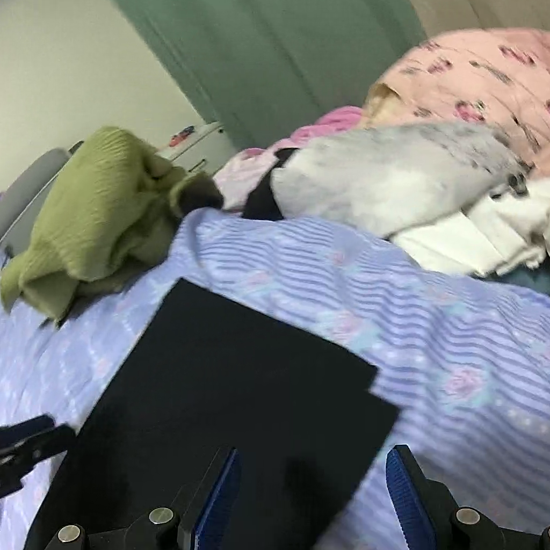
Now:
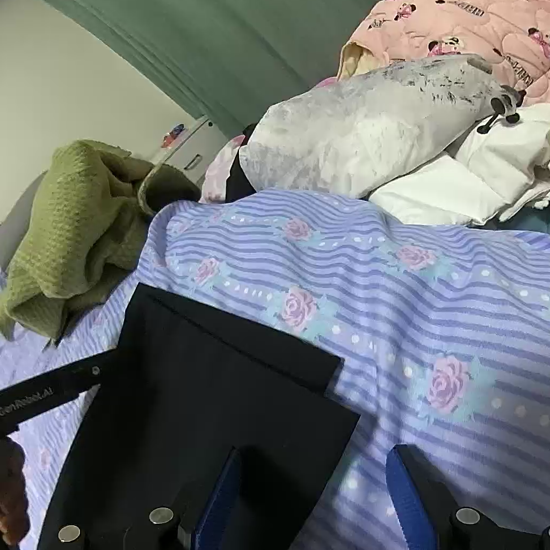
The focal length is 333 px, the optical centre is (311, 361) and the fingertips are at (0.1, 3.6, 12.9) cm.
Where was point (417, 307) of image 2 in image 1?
[441, 333]
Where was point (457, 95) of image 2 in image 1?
[480, 164]
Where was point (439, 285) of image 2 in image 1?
[454, 319]
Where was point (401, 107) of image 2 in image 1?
[432, 165]
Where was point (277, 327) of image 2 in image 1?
[326, 338]
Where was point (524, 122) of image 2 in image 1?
[531, 197]
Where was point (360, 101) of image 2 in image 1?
[397, 153]
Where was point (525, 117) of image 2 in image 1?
[532, 192]
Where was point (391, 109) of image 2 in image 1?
[423, 166]
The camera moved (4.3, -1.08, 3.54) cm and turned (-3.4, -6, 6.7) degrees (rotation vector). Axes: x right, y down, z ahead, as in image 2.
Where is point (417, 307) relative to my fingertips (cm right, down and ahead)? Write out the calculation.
Same point in image 1: (441, 333)
Lens distortion: too large to triangulate
Depth by eye ≈ 12.5 cm
Right of the camera = (x - centre x) · depth / focal length = (417 - 311) · 12.5 / 333 = 4.0 cm
Down from the camera = (y - centre y) · depth / focal length = (307 - 361) · 12.5 / 333 = -2.0 cm
Offset = (right, down, depth) - fingertips = (4.0, -2.0, 12.5) - (0.1, 3.6, 12.9) = (3.9, -5.6, -0.4) cm
Between the fingers? no
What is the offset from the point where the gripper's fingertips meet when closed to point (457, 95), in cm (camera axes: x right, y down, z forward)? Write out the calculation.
Same point in image 1: (480, 164)
Lens distortion: too large to triangulate
Depth by eye ≈ 16.5 cm
Right of the camera ≈ 10.6 cm
Down from the camera ≈ -19.3 cm
Offset = (right, down, depth) - fingertips = (10.6, -19.3, 16.5) - (0.1, 3.6, 12.9) = (10.5, -22.9, 3.6) cm
Between the fingers? no
